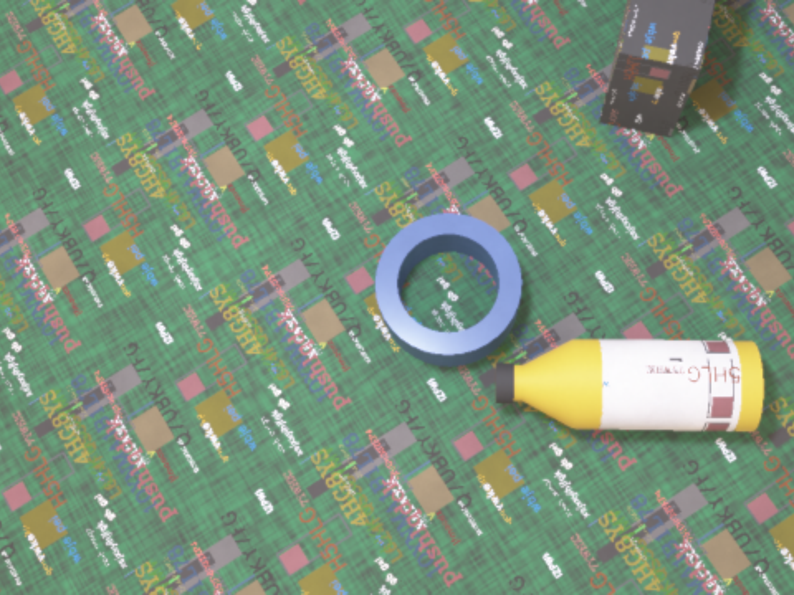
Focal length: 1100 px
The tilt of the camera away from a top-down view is 15°.
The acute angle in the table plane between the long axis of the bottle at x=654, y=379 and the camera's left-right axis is 1°.
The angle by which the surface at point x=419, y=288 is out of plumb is 90°.
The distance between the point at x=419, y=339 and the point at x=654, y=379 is 17 cm.
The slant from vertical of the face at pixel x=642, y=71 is 0°.
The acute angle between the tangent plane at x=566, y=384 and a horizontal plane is 30°.
